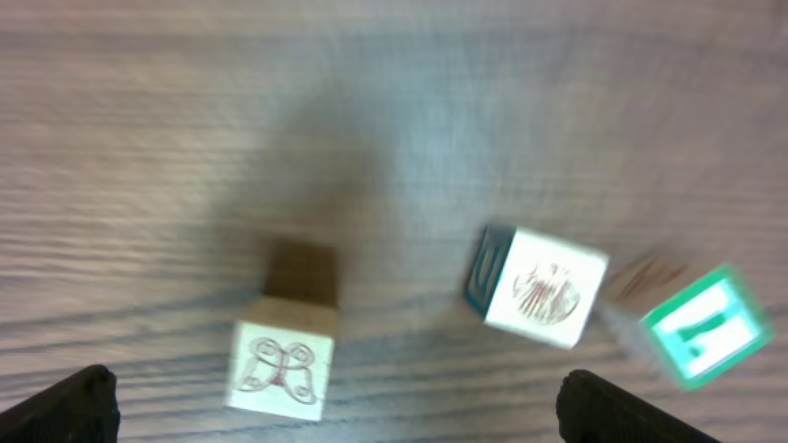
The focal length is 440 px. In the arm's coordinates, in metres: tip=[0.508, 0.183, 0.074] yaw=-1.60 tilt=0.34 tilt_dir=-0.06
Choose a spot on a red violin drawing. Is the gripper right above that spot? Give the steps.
Red violin drawing: at (277, 367)
Going straight down, the gripper lands at: (346, 303)
Gap right in the image ~ -0.023 m
Gap up in the image ~ -0.014 m
Image right, in the arm's axes = (cos(yaw), sin(yaw)) = (cos(-1.60), sin(-1.60)) = (-0.029, -1.000)
Image up, in the arm's axes = (-sin(yaw), cos(yaw)) = (1.000, -0.029)
Move = gap right * image right + gap up * image up = -0.023 * (-0.029, -1.000) + (-0.014) * (1.000, -0.029) = (-0.013, 0.023) m
New position = tip + move = (0.508, 0.183) + (-0.013, 0.023) = (0.495, 0.206) m
Length of the move = sqrt((-0.013)**2 + 0.023**2) = 0.026 m
Lined up (within 0.02 m)? 0.026 >= 0.02, so no
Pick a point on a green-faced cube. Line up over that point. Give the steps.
Green-faced cube: at (683, 314)
Going straight down, the gripper lands at: (346, 303)
Gap right in the image ~ 0.104 m
Gap up in the image ~ 0.005 m (measured in the arm's xy plane; from this camera angle, the point appears below the landing spot)
Image right, in the arm's axes = (cos(yaw), sin(yaw)) = (cos(-1.60), sin(-1.60)) = (-0.029, -1.000)
Image up, in the arm's axes = (-sin(yaw), cos(yaw)) = (1.000, -0.029)
Move = gap right * image right + gap up * image up = 0.104 * (-0.029, -1.000) + 0.005 * (1.000, -0.029) = (0.002, -0.104) m
New position = tip + move = (0.508, 0.183) + (0.002, -0.104) = (0.510, 0.079) m
Length of the move = sqrt(0.002**2 + (-0.104)**2) = 0.104 m
Lined up already (within 0.02 m)? 0.104 >= 0.02, so no
